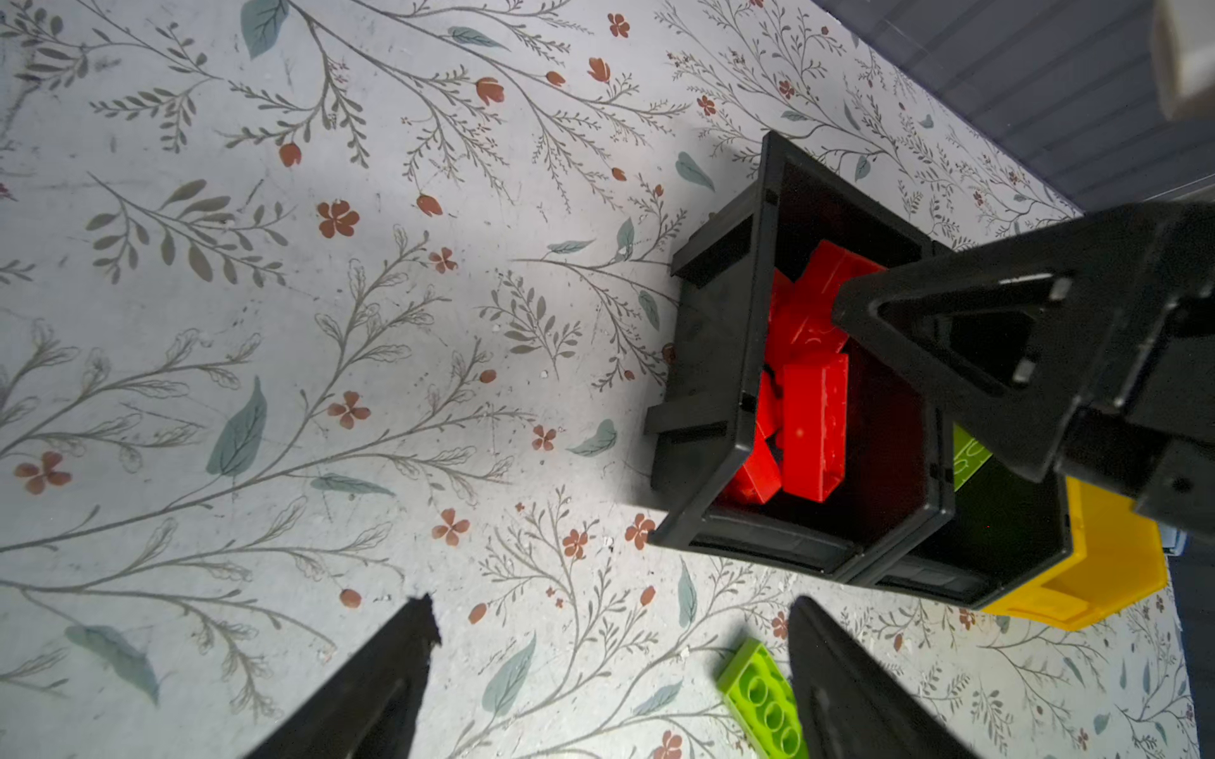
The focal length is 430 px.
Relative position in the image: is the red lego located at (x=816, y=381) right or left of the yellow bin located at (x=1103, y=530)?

left

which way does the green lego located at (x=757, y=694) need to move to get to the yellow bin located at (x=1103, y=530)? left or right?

right

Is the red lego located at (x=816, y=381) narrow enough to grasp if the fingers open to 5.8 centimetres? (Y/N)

Y

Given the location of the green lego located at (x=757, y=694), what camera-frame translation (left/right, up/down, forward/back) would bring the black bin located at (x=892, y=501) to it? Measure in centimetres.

left: 6.2, down: 9.7 and forward: 1.2

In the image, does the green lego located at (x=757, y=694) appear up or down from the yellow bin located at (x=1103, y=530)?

down

